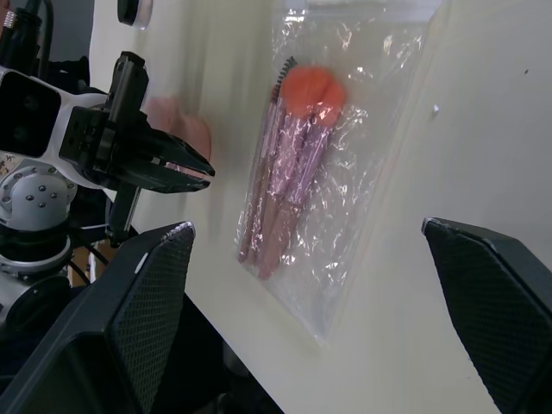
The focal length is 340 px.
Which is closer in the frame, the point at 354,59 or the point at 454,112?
the point at 454,112

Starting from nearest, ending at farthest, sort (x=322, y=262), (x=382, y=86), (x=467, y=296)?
(x=467, y=296), (x=382, y=86), (x=322, y=262)

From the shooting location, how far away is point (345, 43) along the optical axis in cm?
14.6

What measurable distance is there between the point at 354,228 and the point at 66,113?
0.189 metres

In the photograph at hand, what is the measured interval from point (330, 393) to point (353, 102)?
0.422 ft

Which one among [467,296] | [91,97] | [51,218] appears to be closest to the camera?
[467,296]

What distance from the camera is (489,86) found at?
10.3cm

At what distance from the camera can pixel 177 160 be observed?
187mm

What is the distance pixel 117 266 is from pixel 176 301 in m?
0.020

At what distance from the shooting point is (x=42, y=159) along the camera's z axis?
21.2cm

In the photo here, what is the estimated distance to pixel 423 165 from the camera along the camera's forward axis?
4.71 inches

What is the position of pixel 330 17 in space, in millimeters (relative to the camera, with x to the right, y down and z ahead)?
(25, -85, 154)

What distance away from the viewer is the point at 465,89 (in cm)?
10.9

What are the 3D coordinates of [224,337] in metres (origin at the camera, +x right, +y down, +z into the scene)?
(-0.034, 0.088, 0.222)

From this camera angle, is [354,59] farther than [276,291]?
No

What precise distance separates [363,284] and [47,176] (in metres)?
0.293

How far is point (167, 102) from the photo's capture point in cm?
30.9

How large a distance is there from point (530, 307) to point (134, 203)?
8.55 inches

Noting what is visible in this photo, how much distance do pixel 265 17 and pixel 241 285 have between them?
160 mm

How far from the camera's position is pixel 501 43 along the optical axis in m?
0.101

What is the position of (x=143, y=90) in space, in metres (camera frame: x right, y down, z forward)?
(-0.080, -0.068, 0.203)

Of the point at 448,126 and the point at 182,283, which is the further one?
the point at 448,126

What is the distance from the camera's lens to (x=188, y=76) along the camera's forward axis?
279 millimetres
